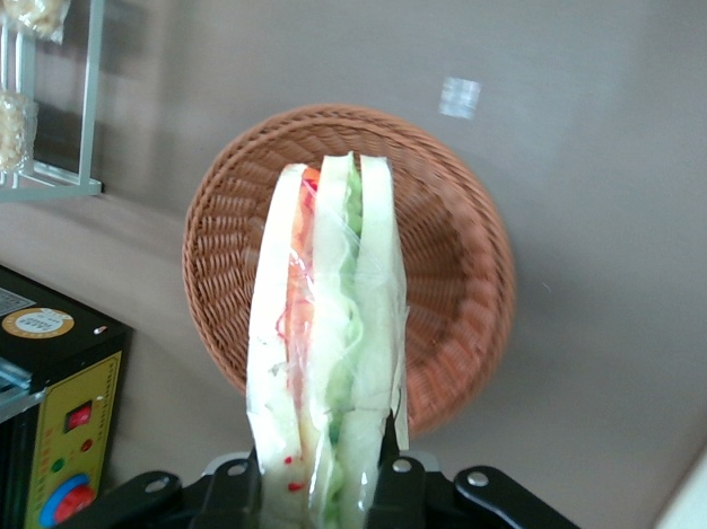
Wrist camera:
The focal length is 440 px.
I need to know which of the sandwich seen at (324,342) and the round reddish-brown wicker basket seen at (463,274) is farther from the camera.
It would be the round reddish-brown wicker basket.
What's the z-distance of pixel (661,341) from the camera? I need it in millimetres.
Looks like 357mm.
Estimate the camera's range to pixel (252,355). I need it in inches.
The camera is 5.4in from pixel (252,355).
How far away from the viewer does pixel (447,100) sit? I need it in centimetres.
Maybe 36.7cm.
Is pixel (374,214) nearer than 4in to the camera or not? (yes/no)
No.
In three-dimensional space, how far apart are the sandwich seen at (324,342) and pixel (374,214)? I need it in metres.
Around 0.057m.
